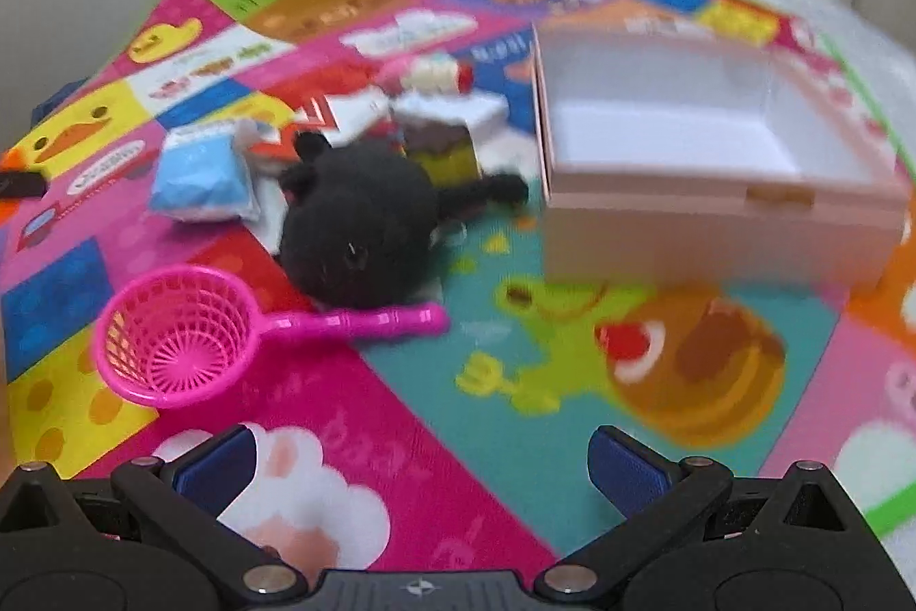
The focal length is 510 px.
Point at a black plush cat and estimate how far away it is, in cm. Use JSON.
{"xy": [359, 228], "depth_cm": 20.4}
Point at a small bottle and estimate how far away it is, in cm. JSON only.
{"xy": [433, 72], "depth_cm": 34.6}
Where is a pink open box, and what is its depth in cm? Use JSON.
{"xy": [720, 202], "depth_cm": 18.9}
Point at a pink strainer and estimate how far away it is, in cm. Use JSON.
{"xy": [173, 345], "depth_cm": 23.3}
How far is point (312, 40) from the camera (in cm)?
54.8
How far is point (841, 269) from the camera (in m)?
0.195
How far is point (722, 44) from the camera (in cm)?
29.1
